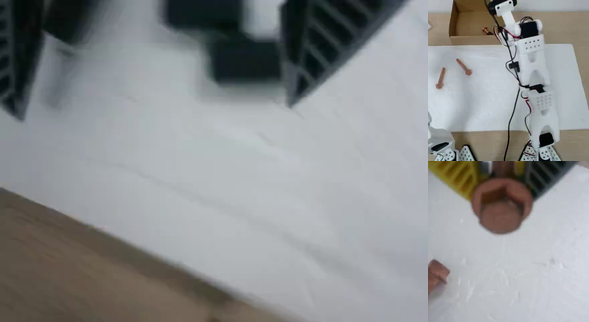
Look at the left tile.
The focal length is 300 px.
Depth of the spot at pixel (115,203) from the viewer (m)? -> The spot at pixel (115,203) sits about 0.260 m away.
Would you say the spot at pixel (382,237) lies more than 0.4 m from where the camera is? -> no
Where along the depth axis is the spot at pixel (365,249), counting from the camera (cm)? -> Roughly 25.3 cm.
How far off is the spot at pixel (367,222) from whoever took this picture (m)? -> 0.254 m from the camera.
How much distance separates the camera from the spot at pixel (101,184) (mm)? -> It's 261 mm away.
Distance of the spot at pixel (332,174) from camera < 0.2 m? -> no
